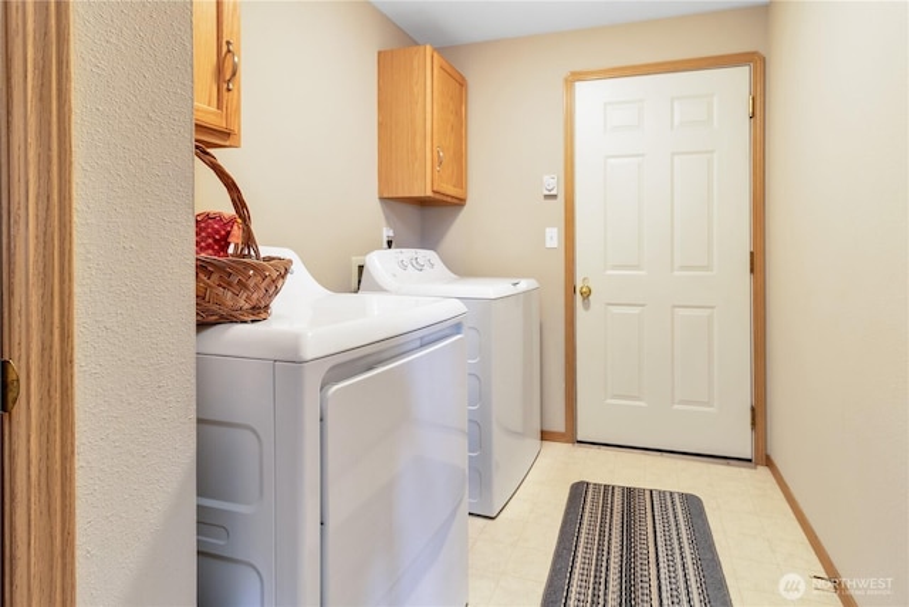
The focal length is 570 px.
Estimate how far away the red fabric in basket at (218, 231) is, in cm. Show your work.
Endpoints: (195, 234), (241, 234)
Actual size ≈ 10.4 cm
Apparent size = 241 − 195 = 46 px
Depth = focal length × actual size ÷ apparent size = 570 × 10.4 ÷ 46 = 128.9 cm
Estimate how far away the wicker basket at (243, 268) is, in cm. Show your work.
Endpoints: (197, 142), (198, 326)
Actual size ≈ 31.7 cm
Apparent size = √((198 − 197)² + (326 − 142)²) = 184 px
Depth = focal length × actual size ÷ apparent size = 570 × 31.7 ÷ 184 = 98.2 cm
